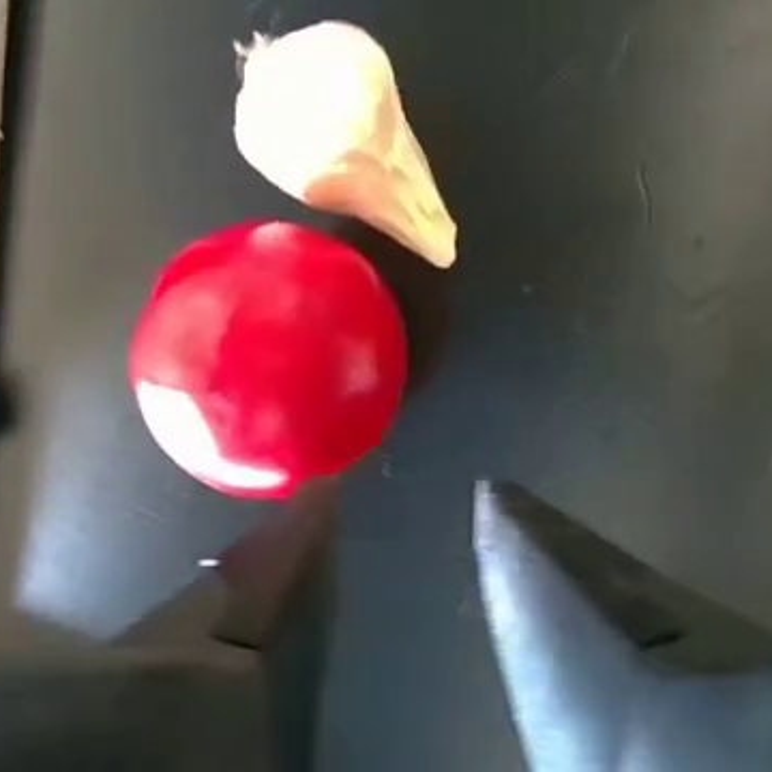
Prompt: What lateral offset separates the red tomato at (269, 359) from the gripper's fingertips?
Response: For the red tomato at (269, 359): 27 mm left.

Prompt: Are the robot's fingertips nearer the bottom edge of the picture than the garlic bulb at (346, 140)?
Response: Yes.

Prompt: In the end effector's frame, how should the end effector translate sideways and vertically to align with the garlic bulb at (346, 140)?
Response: Move 12 mm left and 55 mm up.

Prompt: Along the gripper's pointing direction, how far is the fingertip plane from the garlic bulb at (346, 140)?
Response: Around 65 mm to go.

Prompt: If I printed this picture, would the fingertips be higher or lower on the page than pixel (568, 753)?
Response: In the picture, the fingertips appear higher than pixel (568, 753).

